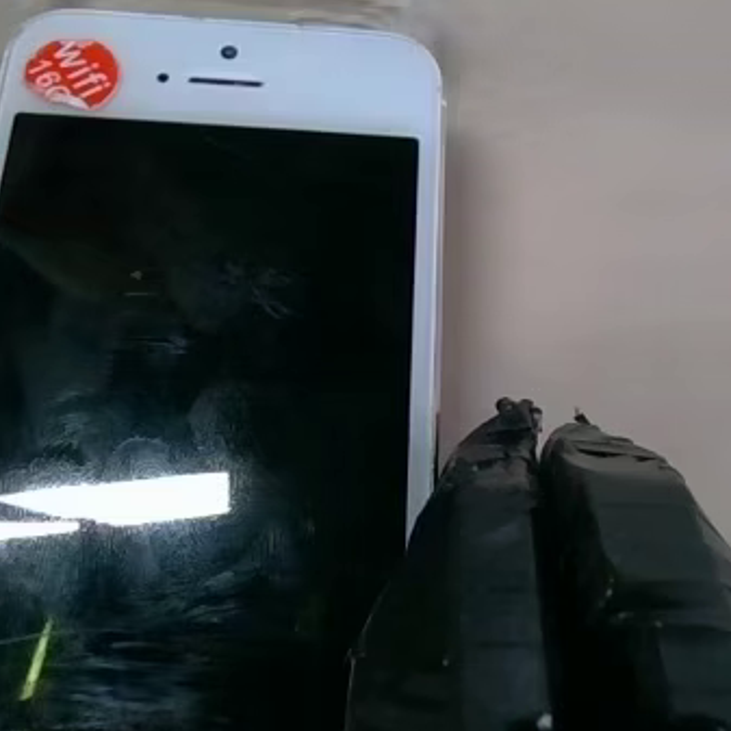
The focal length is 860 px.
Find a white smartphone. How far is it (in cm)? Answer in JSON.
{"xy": [172, 476], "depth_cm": 9.3}
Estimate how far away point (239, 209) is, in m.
0.104
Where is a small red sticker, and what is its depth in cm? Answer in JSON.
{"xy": [66, 72], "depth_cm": 10.5}
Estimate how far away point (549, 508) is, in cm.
8.4
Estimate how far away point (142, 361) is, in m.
0.097
